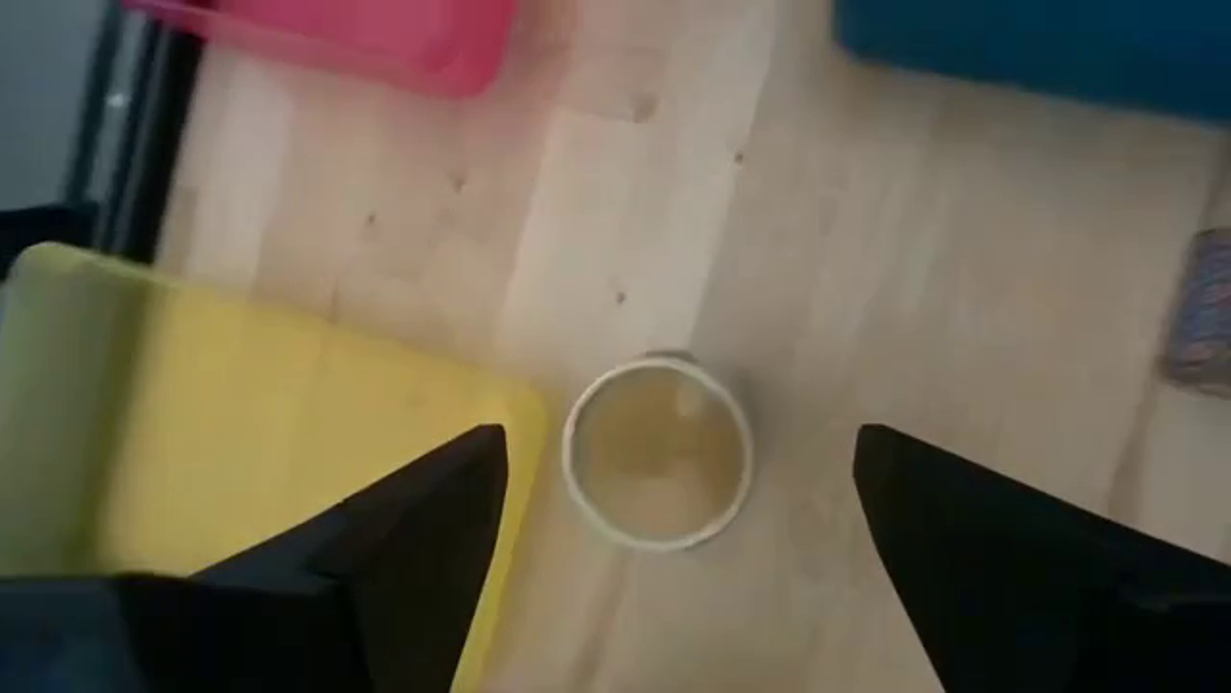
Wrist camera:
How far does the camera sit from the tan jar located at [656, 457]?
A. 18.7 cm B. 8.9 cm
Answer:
A
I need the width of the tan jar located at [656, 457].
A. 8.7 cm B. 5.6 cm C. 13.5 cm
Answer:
B
